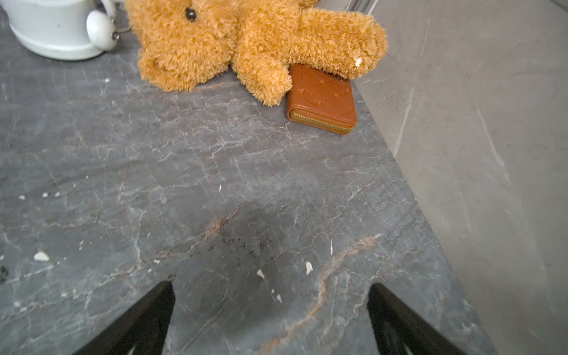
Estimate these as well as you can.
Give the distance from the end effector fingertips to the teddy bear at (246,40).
26.3 cm

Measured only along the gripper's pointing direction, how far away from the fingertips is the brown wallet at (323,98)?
23.5 cm

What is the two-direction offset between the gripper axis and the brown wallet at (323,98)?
right by 6.7 cm and up by 5.6 cm

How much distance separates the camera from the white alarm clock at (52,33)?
19.7 cm

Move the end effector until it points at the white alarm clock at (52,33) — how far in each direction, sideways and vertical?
left by 22.2 cm and up by 12.0 cm

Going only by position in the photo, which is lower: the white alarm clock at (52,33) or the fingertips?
the fingertips

